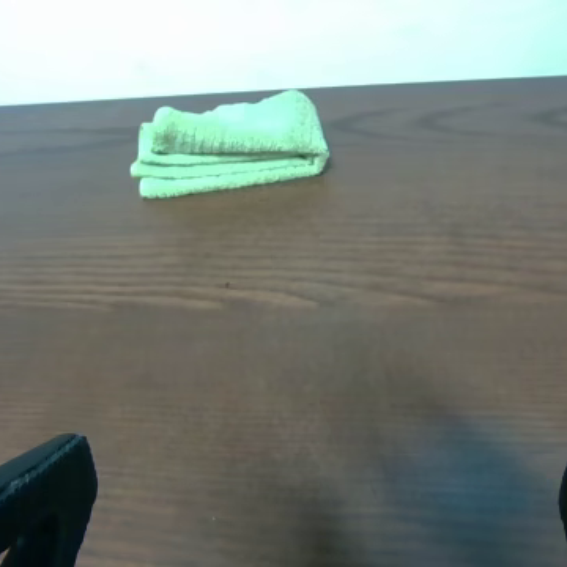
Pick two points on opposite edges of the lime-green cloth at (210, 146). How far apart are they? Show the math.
Actual size ≈ 15.5 cm
Opposite edges: (137, 156), (322, 131)
Size in the image = √((322 − 137)² + (156 − 131)²) = 187 px
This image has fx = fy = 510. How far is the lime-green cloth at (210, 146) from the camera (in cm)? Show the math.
Depth = focal length × actual size ÷ size in the image = 510 × 15.5 ÷ 187 = 42.3 cm
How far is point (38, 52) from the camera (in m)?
0.60
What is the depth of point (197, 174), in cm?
42.9
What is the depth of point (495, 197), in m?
0.40
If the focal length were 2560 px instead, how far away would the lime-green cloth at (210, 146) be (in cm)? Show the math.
Depth = focal length × actual size ÷ size in the image = 2560 × 15.5 ÷ 187 = 212.2 cm
